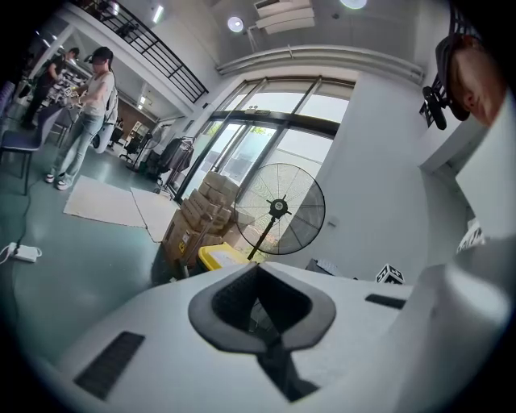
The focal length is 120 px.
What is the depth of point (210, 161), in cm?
268.0
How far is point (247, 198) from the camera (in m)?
1.18
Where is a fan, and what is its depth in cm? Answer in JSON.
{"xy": [280, 211], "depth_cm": 102.8}
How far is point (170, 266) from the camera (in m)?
0.99
